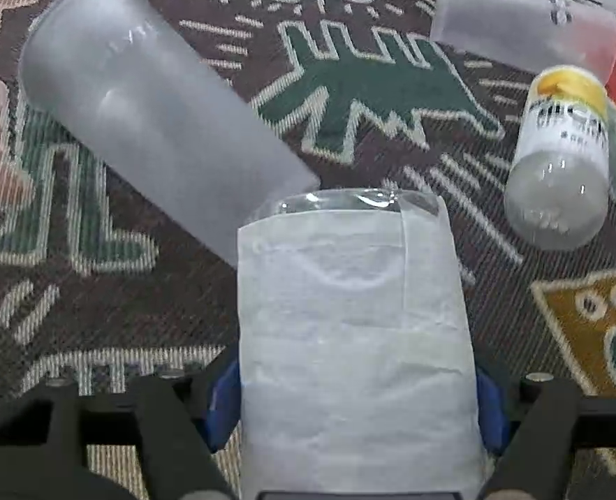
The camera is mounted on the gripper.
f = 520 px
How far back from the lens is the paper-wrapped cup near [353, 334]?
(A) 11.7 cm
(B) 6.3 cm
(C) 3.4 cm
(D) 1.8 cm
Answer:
A
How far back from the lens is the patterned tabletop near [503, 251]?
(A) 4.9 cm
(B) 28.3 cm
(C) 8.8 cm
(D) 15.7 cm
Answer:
B
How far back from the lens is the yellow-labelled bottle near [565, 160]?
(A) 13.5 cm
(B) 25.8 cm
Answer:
B
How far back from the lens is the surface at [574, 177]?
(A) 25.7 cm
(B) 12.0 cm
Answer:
A
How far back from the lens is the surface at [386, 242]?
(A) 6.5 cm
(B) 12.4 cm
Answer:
B
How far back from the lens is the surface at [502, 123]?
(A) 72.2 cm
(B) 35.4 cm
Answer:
B
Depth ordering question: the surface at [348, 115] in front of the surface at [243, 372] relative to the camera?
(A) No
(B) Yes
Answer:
A
